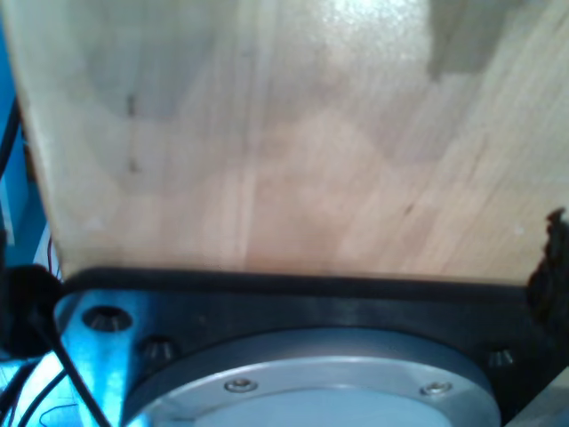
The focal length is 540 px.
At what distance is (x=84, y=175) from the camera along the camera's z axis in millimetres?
108

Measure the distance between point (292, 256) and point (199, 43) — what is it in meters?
0.057

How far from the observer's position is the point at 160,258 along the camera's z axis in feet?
0.414

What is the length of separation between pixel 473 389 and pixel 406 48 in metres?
0.103

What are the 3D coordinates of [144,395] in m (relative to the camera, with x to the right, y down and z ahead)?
(-0.036, 0.047, 0.144)

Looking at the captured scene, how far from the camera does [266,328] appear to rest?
139 millimetres

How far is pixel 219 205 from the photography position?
4.54 inches

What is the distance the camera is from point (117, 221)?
11.7 centimetres

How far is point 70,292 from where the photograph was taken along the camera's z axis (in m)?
0.127

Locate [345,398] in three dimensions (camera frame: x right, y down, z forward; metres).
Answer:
(0.016, 0.047, 0.141)

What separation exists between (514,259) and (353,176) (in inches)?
2.03

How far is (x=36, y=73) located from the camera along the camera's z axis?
91 mm

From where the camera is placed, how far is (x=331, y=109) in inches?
3.91

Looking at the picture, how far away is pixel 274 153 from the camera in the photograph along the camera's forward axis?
10.6 centimetres

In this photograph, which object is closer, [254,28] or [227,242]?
[254,28]

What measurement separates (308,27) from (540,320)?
0.304ft

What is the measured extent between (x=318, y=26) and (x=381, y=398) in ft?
0.327

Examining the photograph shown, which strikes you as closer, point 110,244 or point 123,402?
point 110,244

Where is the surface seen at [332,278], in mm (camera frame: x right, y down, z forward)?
(13, 16, 136)

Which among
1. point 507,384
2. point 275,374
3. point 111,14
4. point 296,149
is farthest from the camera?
point 507,384

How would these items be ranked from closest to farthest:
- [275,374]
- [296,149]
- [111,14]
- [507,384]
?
1. [111,14]
2. [296,149]
3. [275,374]
4. [507,384]
